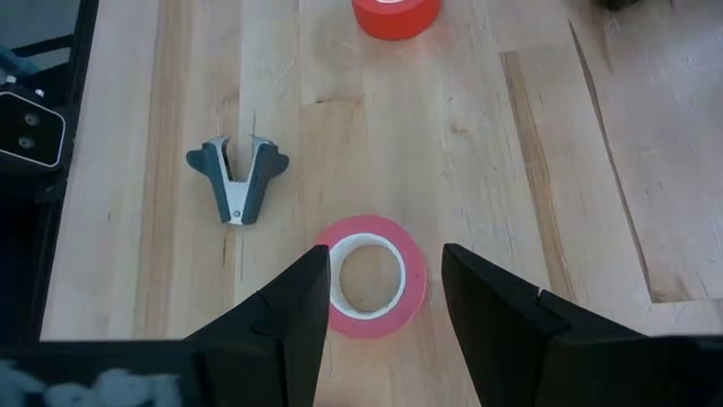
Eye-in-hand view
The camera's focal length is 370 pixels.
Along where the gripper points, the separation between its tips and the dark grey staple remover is eleven centimetres.
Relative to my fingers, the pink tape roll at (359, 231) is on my left.
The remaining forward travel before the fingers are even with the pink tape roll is eight centimetres.
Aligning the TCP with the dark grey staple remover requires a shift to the left.
